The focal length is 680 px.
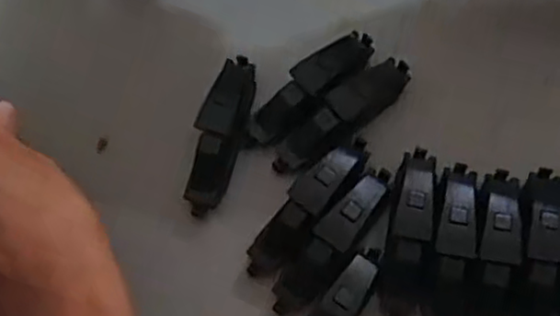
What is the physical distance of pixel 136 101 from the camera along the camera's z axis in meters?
0.357

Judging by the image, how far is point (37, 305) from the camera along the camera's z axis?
24.4 centimetres

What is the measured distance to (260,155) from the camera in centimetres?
34.0

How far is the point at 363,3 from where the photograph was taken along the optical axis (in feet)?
1.224

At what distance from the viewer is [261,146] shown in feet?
1.116

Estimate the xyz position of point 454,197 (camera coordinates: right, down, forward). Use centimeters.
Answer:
(8.1, 1.8, 31.2)

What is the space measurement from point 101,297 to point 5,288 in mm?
34

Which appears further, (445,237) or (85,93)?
(85,93)

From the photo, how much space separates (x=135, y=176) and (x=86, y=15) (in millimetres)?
94

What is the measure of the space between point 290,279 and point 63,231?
111mm

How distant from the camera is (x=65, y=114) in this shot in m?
0.355

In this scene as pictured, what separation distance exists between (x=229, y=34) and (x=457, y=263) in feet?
0.543

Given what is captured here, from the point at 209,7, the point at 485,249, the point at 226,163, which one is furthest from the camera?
the point at 209,7

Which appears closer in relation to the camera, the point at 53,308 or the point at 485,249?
the point at 53,308

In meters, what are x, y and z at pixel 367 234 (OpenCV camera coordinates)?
(0.041, 0.036, 0.321)

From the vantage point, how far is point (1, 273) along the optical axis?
0.247 m

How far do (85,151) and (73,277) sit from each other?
0.383 ft

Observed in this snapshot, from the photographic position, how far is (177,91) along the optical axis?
356mm

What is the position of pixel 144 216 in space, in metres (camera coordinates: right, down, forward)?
(-0.068, 0.030, 0.344)

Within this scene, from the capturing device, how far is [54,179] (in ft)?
0.884

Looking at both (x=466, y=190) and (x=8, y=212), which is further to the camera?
(x=466, y=190)

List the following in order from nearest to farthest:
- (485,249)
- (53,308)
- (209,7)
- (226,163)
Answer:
(53,308), (485,249), (226,163), (209,7)
